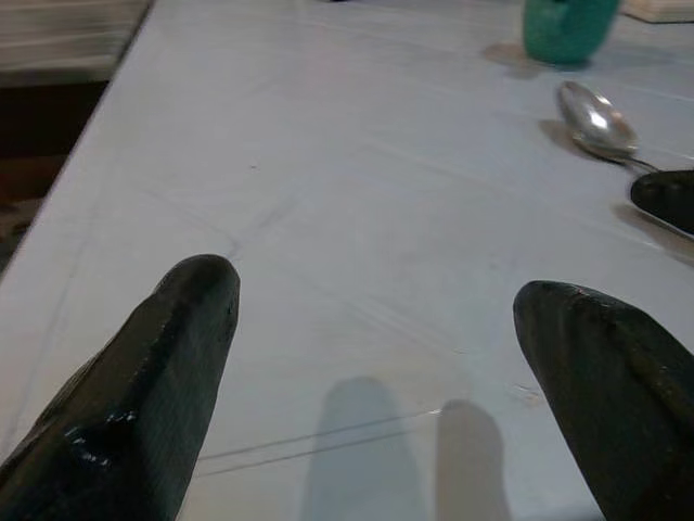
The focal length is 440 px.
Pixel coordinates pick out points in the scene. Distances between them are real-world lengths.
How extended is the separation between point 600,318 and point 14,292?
197mm

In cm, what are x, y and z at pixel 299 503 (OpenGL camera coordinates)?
(-1.3, -6.1, -10.9)

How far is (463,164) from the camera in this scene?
0.801 feet

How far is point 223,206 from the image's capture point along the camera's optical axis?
212 millimetres

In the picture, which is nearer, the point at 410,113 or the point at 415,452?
the point at 415,452

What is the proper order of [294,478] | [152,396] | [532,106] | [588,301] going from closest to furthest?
[152,396] < [588,301] < [294,478] < [532,106]

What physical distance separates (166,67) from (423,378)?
0.37m

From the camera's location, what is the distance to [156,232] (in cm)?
19.7

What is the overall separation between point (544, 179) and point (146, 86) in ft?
1.00

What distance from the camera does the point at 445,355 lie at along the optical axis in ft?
0.47

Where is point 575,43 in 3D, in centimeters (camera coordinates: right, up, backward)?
(18.3, 17.6, -35.7)

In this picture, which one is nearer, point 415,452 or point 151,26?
point 415,452

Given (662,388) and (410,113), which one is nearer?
(662,388)

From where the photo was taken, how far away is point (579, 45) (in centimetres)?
35.8

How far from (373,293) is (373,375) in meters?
0.04

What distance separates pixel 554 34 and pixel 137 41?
1.321 feet

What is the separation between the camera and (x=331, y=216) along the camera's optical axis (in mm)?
205

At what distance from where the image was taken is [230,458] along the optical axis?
4.64 inches

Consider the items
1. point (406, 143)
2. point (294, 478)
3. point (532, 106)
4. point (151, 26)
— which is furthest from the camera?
point (151, 26)

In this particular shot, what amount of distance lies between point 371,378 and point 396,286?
0.04 meters

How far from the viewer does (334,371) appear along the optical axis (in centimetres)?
13.9

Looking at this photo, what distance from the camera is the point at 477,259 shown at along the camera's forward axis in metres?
0.18

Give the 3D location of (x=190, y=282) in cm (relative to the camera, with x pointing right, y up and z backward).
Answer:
(-3.1, -0.4, -8.2)
